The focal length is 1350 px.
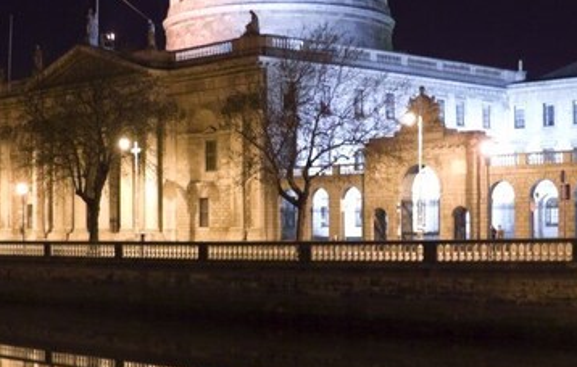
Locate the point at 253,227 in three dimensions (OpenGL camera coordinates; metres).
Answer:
(-1.77, -2.26, -68.69)

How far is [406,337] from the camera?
122 feet

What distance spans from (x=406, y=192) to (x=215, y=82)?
1481cm

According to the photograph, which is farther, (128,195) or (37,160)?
(128,195)

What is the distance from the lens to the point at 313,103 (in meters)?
62.1

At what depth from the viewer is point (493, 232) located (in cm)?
5575

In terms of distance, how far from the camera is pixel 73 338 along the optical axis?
39851 millimetres

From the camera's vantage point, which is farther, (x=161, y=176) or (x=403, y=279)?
(x=161, y=176)

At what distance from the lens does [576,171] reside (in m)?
54.8

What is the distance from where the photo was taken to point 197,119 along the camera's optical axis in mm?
73705

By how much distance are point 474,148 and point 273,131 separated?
30.4 feet

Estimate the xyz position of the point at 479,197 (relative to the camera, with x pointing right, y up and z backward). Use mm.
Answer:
(8039, -583, -57217)

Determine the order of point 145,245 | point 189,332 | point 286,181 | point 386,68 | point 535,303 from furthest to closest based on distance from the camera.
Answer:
point 386,68
point 286,181
point 145,245
point 189,332
point 535,303

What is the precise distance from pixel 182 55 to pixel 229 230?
12242 millimetres

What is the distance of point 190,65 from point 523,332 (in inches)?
1659

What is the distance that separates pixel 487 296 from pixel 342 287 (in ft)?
17.5

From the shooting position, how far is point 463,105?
7821cm

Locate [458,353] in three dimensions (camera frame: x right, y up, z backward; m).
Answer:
(4.20, -4.21, -33.46)

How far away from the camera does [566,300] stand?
110 feet

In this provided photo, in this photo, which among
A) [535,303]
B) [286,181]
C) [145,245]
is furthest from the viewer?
[286,181]

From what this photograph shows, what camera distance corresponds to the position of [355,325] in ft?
127

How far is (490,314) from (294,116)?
2439 cm

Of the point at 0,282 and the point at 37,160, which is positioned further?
the point at 37,160
